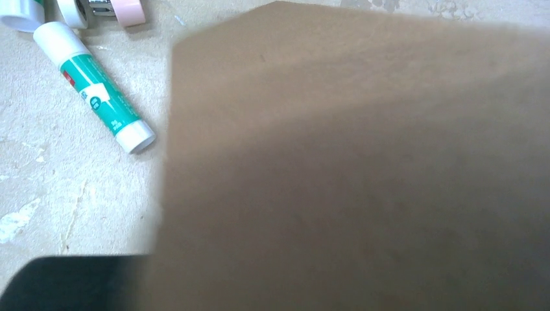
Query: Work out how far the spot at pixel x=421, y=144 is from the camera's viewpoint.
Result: about 22.9cm
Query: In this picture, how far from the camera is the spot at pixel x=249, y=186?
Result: about 19.5cm
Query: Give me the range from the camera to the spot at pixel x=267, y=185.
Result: about 19.8cm
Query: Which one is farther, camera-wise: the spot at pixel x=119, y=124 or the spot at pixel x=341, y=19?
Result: the spot at pixel x=341, y=19
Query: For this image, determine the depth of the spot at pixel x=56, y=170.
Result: about 16.5cm
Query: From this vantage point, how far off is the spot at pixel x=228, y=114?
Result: about 19.8cm
